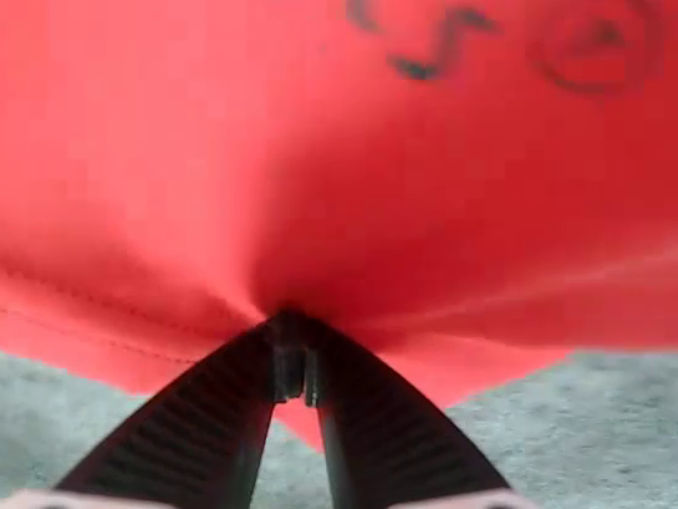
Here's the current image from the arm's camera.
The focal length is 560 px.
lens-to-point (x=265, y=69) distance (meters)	0.087
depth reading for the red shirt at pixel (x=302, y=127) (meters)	0.094
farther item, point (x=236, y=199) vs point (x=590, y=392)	point (x=590, y=392)
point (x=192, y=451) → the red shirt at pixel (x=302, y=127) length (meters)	0.055
